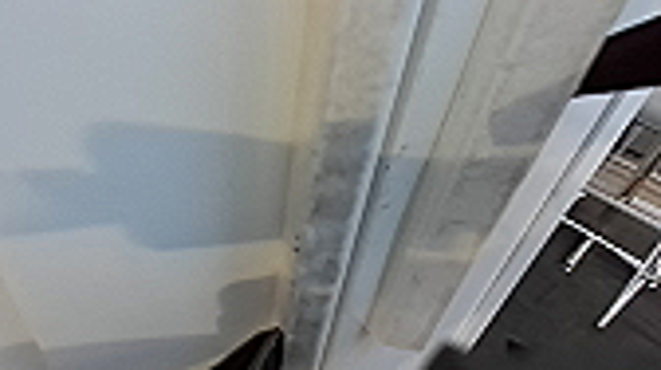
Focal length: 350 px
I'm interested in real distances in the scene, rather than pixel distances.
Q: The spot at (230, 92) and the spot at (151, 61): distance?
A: 0.7 in.
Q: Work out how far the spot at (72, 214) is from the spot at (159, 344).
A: 2.1 in.
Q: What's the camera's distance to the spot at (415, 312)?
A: 6.9 in.
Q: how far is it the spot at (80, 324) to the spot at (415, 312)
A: 5.5 in.
